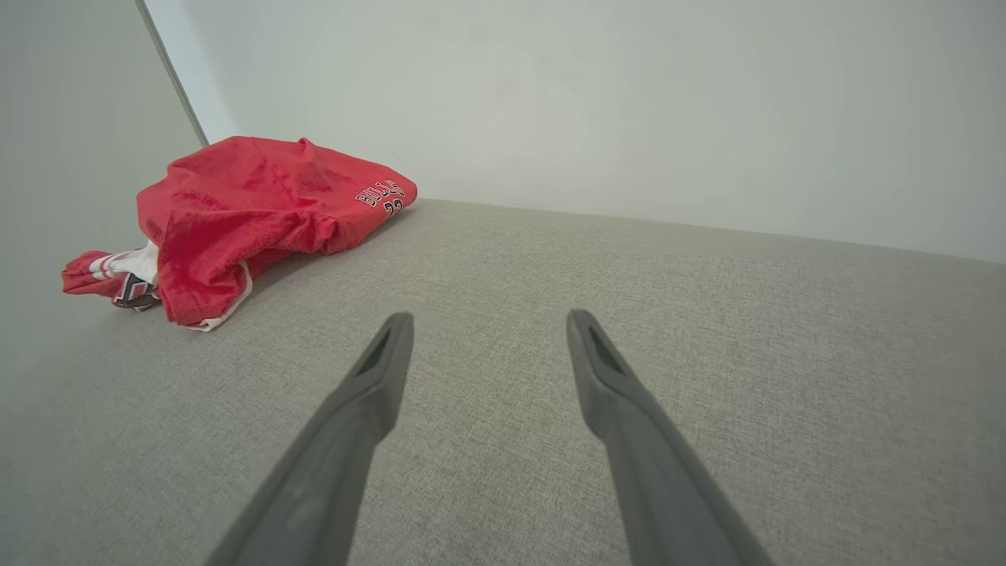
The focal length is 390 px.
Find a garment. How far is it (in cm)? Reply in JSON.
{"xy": [251, 213], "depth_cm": 32.4}
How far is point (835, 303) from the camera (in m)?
0.227
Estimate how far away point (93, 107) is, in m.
0.739
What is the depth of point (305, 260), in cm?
37.5
